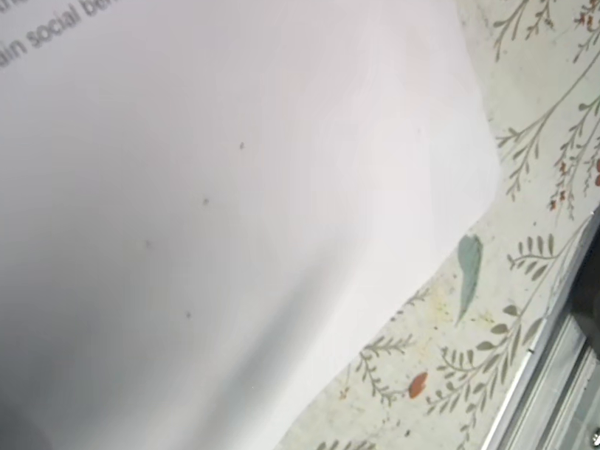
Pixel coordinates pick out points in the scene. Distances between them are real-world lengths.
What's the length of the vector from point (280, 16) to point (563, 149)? 132 mm
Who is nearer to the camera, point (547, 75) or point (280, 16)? Point (280, 16)
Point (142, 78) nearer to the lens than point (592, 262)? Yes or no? Yes
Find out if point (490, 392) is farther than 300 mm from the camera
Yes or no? No
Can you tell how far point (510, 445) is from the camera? 203 mm
